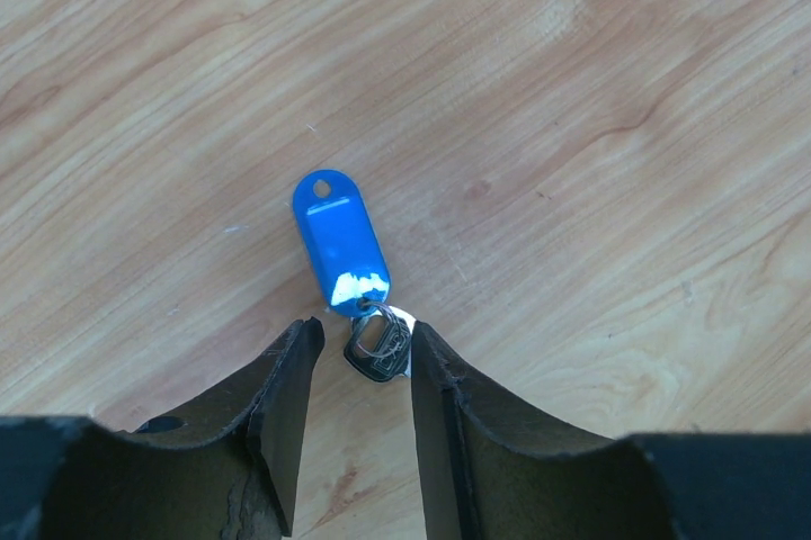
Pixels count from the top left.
Measured from the fingertips, the blue plastic tag at pixel (340, 242) is 1.1 inches away.
The distance from the fingertips to the dark-headed key at pixel (379, 343) is 0.5 inches.
